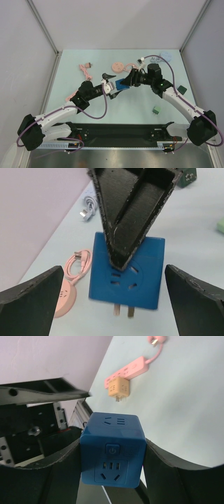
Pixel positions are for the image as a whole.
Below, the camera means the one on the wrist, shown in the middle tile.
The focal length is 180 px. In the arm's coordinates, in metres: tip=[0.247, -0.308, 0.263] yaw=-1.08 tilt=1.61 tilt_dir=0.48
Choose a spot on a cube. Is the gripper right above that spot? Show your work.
Cube: pixel (127, 275)
Where the gripper would land: (113, 270)
Gap right in the picture ≈ 0.011 m
Gap up in the picture ≈ -0.007 m
Picture right, in the arm's axes = (cos(yaw), sin(yaw)) = (cos(-1.08), sin(-1.08)) = (0.471, -0.882)
Picture up, in the arm's axes = (-sin(yaw), cos(yaw)) = (0.882, 0.471)
Move = gap right * picture right + gap up * picture up = 0.011 * (0.471, -0.882) + (-0.007) * (0.882, 0.471) = (-0.001, -0.013) m
New position = tip + move = (0.247, -0.308) + (-0.001, -0.013) = (0.246, -0.321) m
Length of the move = sqrt((-0.001)^2 + (-0.013)^2) = 0.013 m
Lined up (within 0.02 m)? 0.013 < 0.02, so yes
